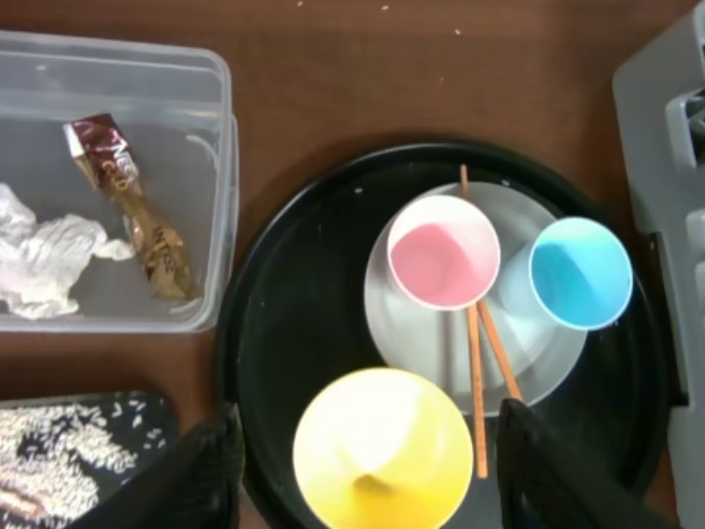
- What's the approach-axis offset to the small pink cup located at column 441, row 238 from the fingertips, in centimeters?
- It's 25.9 cm.
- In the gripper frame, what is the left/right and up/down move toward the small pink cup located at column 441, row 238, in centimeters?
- It's 4.8 cm to the right and 8.3 cm down in the gripper's frame.
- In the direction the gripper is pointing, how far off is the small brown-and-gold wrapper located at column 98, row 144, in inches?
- Looks like 11.9 in.
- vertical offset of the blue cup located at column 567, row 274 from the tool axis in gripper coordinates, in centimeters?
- In gripper coordinates, the vertical correction needed to align with the blue cup located at column 567, row 274 is 12.3 cm down.
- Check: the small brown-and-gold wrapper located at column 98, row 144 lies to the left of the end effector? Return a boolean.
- true
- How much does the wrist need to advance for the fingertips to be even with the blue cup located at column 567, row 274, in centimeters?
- The blue cup located at column 567, row 274: 27.8 cm.
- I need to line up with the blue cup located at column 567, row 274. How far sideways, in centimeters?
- Maybe 15.1 cm to the right.
